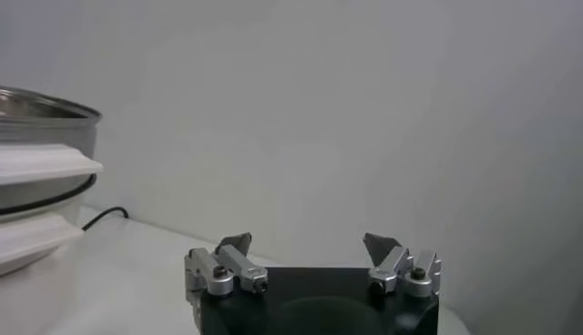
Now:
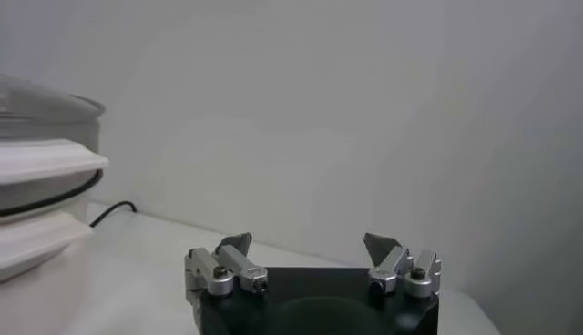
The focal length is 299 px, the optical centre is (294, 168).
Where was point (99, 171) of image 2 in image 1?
[93, 175]
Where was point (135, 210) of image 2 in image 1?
[127, 216]
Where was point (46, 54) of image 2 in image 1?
[46, 60]
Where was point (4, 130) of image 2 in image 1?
[3, 134]
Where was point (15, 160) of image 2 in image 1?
[13, 162]
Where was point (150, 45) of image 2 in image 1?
[148, 56]
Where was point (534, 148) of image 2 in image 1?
[515, 164]
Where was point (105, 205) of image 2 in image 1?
[97, 210]
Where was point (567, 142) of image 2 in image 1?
[545, 159]
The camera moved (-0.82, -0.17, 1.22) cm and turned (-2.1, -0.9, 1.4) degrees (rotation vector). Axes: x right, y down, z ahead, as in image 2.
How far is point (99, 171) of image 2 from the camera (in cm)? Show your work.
Match in image 1: (93, 175)
Lens distortion: small
Without the rotation = (93, 175) rotated by (2.1, 0.9, -1.4) degrees = (100, 169)
Shift in y = 169 - 171 = -2 px, too small to triangulate
Estimated depth ~ 31.4 cm
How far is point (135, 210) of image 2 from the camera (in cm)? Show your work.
Match in image 1: (127, 216)
Lens distortion: small
Without the rotation = (127, 216) rotated by (2.1, 0.9, -1.4) degrees = (135, 208)
Shift in y = 208 - 210 = -2 px, too small to triangulate
Estimated depth ~ 57.4 cm
